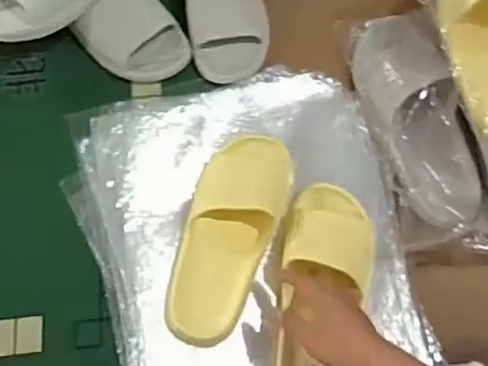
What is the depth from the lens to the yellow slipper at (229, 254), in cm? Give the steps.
Edges: (270, 137), (181, 342)
Real span across the view ≈ 25.7 cm
Span in pixels = √((270 − 181)² + (342 − 137)²) = 223 px
Focal length ≈ 600 px
Distance from the camera = focal length × real span ÷ span in pixels = 600 × 25.7 ÷ 223 = 69.1 cm
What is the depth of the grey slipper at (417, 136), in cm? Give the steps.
Edges: (386, 17), (449, 232)
Real span across the view ≈ 28.5 cm
Span in pixels = √((449 − 386)² + (232 − 17)²) = 224 px
Distance from the camera = focal length × real span ÷ span in pixels = 600 × 28.5 ÷ 224 = 76.3 cm
